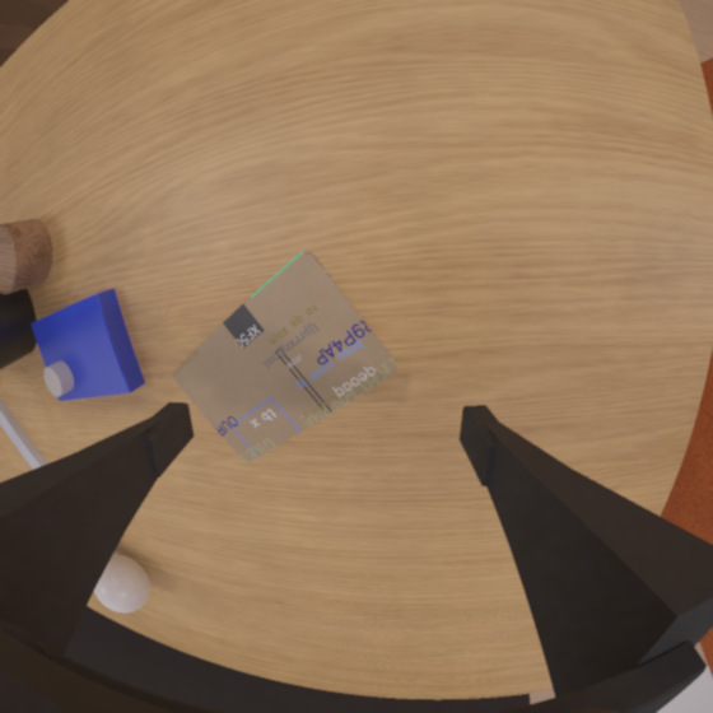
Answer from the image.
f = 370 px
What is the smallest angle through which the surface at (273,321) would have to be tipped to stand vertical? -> 90 degrees
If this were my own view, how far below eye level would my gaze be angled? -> 67 degrees
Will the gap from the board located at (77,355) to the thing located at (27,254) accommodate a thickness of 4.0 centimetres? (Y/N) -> N
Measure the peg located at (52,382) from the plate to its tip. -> 0.9 centimetres
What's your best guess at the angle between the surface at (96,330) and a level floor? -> 0 degrees
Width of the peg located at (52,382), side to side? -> 1.7 centimetres
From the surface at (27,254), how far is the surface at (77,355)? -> 6.0 centimetres
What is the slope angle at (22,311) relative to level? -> 87 degrees
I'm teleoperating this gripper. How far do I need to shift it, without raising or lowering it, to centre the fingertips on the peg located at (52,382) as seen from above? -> 15.2 centimetres
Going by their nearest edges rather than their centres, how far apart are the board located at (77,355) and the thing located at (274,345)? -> 2.0 centimetres
